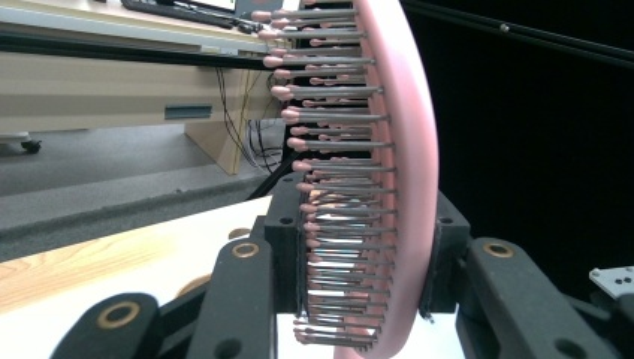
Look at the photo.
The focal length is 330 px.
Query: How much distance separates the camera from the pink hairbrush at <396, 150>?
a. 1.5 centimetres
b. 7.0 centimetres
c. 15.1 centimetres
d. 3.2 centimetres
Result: b. 7.0 centimetres
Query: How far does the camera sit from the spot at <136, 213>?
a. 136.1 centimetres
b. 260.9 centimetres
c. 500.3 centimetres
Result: a. 136.1 centimetres
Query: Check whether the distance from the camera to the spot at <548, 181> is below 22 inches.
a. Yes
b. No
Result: b. No
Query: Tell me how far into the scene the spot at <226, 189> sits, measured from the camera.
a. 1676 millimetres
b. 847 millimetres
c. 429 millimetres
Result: a. 1676 millimetres
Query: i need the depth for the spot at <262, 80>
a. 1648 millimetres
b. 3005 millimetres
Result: a. 1648 millimetres
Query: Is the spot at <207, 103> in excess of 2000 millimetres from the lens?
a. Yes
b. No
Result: b. No
